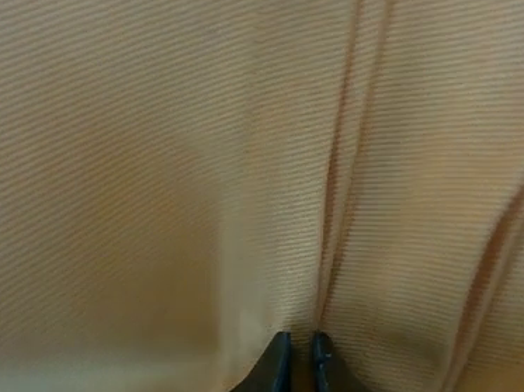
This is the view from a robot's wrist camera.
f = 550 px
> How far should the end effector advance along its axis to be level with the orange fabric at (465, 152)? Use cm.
1.8
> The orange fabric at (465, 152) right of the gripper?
Yes.
